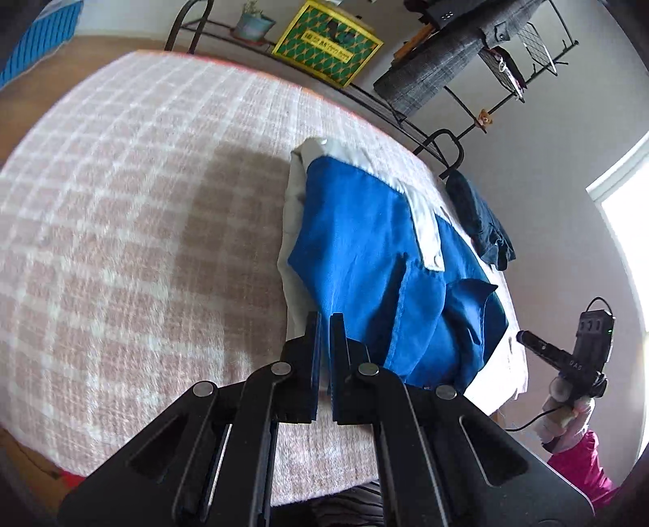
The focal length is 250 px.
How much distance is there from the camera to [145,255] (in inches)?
6.97

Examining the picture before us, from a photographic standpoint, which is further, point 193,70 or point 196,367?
point 193,70

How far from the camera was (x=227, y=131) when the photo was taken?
0.299 meters

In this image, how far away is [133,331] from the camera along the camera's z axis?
0.142m

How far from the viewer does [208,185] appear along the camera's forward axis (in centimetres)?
24.6

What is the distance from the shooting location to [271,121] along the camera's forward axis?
35.6 cm

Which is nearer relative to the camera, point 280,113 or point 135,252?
point 135,252

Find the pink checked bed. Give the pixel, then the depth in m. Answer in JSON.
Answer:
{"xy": [122, 203], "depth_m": 0.175}

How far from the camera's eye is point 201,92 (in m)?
0.311

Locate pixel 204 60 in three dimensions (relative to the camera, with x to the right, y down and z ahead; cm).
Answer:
(-25.0, -41.6, 35.6)

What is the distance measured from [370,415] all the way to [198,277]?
0.606 ft

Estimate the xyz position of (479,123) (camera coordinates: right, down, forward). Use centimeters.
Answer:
(82.5, -72.4, 100.4)

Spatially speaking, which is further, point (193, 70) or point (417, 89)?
point (417, 89)

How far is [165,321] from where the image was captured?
6.51 inches

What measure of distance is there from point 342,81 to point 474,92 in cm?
86.1

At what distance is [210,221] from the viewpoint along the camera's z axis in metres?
0.230

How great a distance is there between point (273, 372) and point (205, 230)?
0.616ft

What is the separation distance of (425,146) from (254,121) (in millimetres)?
1228
